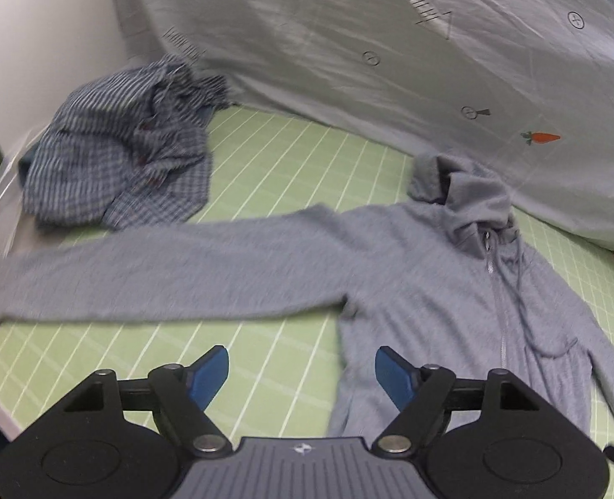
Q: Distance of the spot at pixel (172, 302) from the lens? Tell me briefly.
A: Close to 0.282 metres.
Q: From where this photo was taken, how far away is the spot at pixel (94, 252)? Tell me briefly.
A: Its depth is about 0.302 metres.
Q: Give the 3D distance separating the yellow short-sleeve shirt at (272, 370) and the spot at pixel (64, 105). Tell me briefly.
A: I don't see any yellow short-sleeve shirt in this image.
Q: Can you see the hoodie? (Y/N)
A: Y
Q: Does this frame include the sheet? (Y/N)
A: Y
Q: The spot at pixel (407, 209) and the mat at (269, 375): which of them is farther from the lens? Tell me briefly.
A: The spot at pixel (407, 209) is the farther one.
